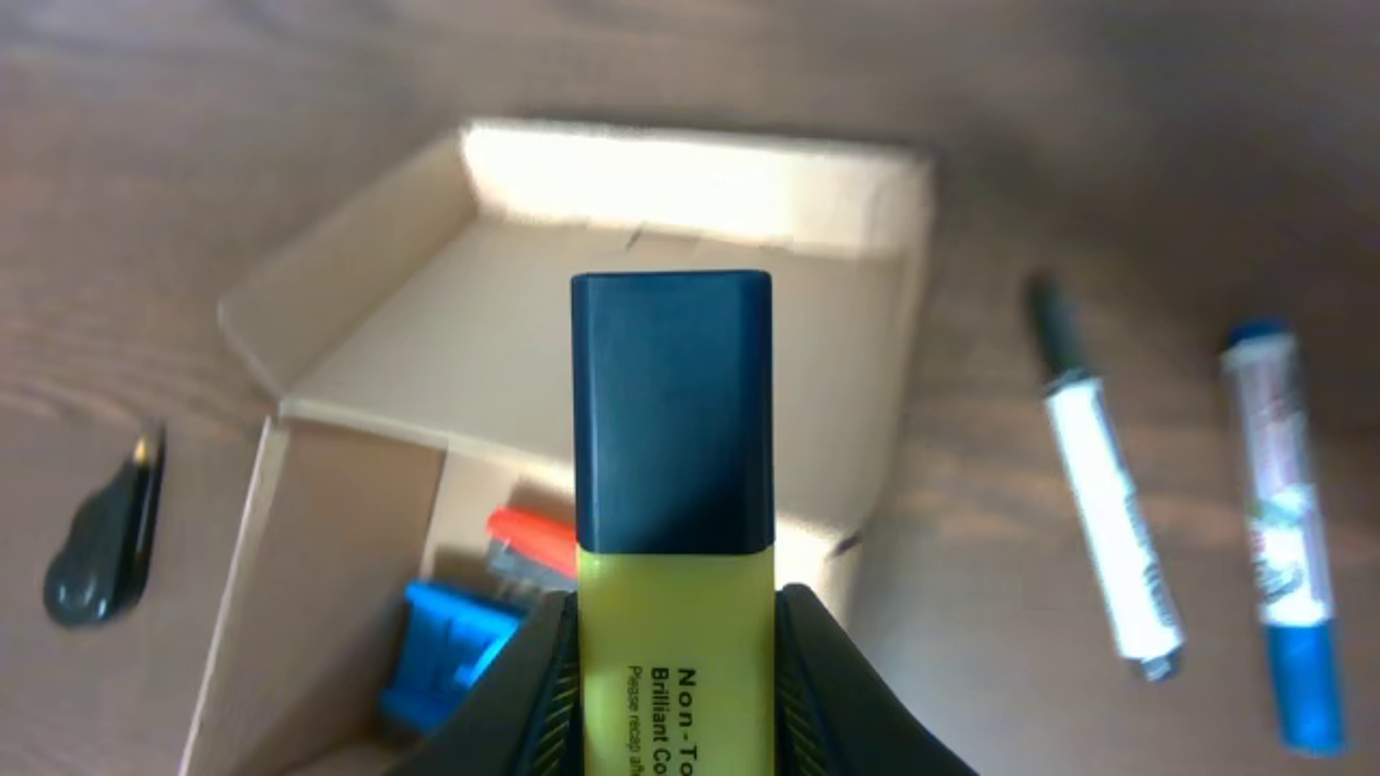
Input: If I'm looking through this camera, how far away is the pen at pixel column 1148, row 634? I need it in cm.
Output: 23.1 cm.
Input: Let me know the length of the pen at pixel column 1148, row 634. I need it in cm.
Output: 14.5 cm.
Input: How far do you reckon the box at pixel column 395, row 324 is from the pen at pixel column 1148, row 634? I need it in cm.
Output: 28.4 cm.
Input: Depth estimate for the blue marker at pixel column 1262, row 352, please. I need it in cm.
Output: 23.7 cm.
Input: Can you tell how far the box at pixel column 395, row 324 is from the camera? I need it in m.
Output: 0.260 m.
